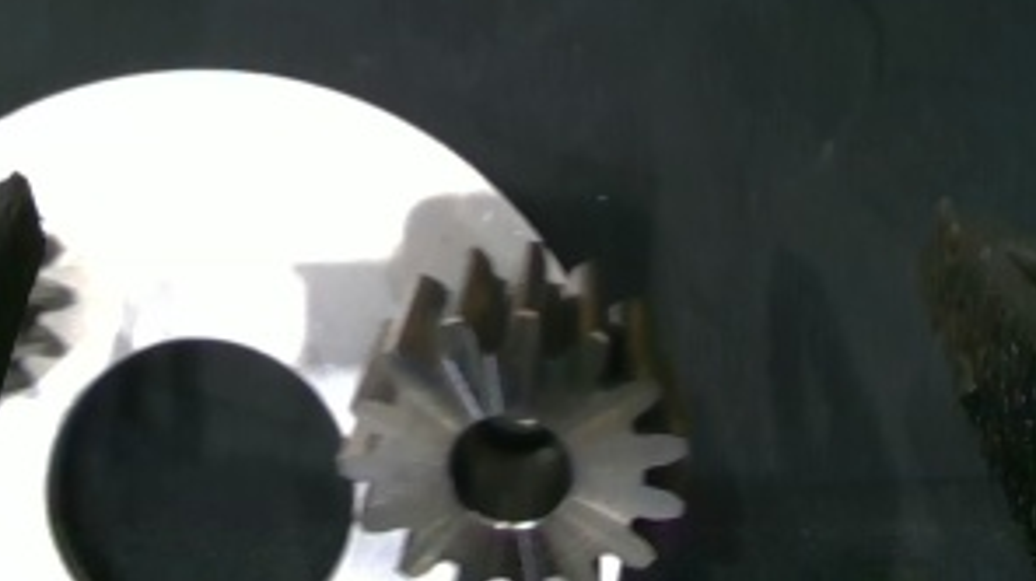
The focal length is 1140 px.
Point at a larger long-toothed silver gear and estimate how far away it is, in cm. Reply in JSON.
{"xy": [498, 456], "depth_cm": 14.4}
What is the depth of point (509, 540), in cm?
14.3
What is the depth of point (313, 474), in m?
0.189
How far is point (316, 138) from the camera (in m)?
0.185
